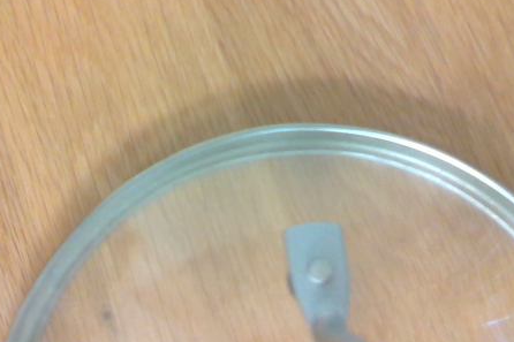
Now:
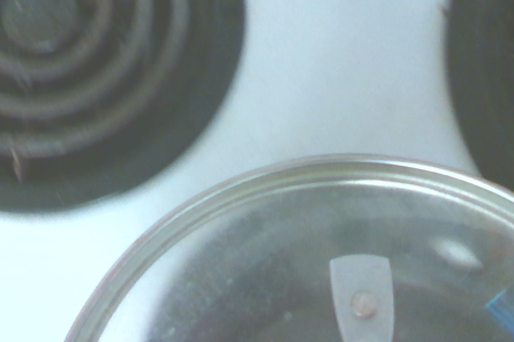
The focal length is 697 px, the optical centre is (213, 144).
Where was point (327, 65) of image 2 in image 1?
out of view
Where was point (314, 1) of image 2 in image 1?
out of view
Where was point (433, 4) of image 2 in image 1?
out of view
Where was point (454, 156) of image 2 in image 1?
out of view
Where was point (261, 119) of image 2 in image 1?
out of view
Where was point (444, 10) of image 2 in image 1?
out of view
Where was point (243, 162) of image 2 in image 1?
out of view
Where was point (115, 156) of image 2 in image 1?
out of view
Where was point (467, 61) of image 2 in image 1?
out of view
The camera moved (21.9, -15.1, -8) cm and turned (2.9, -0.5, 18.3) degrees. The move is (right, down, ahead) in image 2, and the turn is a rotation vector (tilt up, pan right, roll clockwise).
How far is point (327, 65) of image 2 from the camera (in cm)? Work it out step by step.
In image 1: out of view, so can't triangulate
Depth ≈ 31.5 cm
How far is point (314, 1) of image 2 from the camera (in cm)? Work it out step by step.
In image 1: out of view, so can't triangulate
Depth ≈ 32.4 cm
